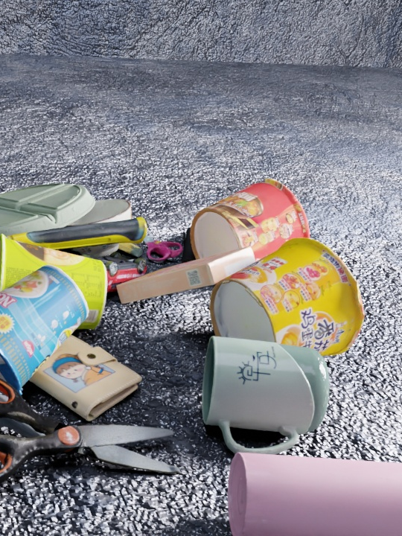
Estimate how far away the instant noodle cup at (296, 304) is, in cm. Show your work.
Endpoints: (209, 302), (362, 302)
Actual size ≈ 16.6 cm
Size in pixels = 362 − 209 = 153 px
Focal length ≈ 680 px
Depth = focal length × actual size ÷ size in pixels = 680 × 16.6 ÷ 153 = 73.8 cm
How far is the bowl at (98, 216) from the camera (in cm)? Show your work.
Endpoints: (79, 219), (131, 219)
Actual size ≈ 7.4 cm
Size in pixels = 131 − 79 = 52 px
Depth = focal length × actual size ÷ size in pixels = 680 × 7.4 ÷ 52 = 96.8 cm
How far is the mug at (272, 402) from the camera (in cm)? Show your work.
Endpoints: (201, 394), (328, 394)
Actual size ≈ 11.9 cm
Size in pixels = 328 − 201 = 127 px
Depth = focal length × actual size ÷ size in pixels = 680 × 11.9 ÷ 127 = 63.7 cm
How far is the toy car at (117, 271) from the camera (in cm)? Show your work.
Endpoints: (106, 284), (146, 262)
Actual size ≈ 5.9 cm
Size in pixels = √((146 − 106)² + (284 − 262)²) = 46 px
Depth = focal length × actual size ÷ size in pixels = 680 × 5.9 ÷ 46 = 87.2 cm
